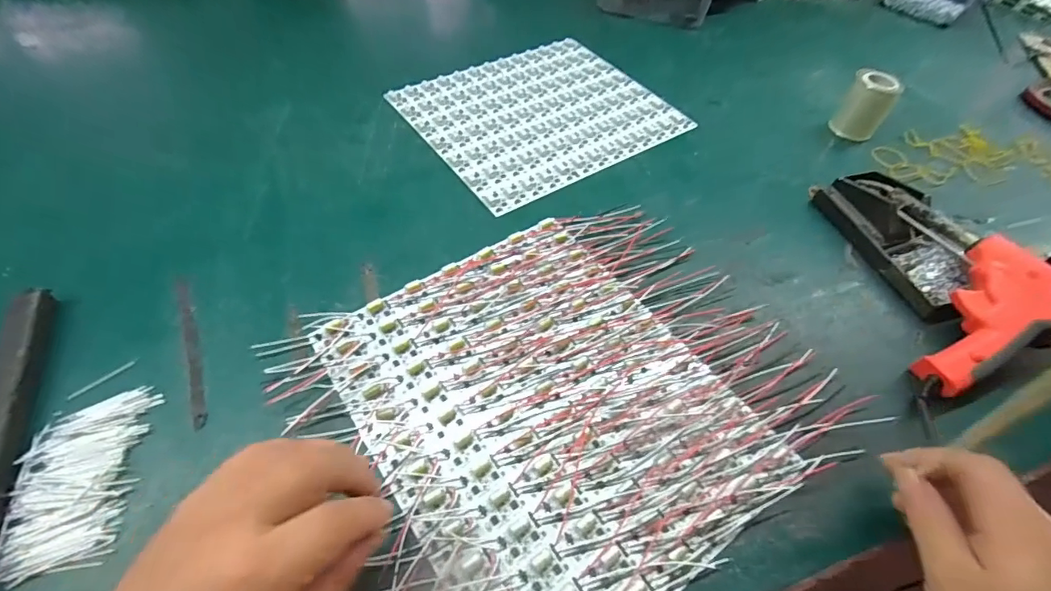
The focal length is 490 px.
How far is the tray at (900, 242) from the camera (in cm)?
45.8
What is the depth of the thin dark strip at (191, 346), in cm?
36.4
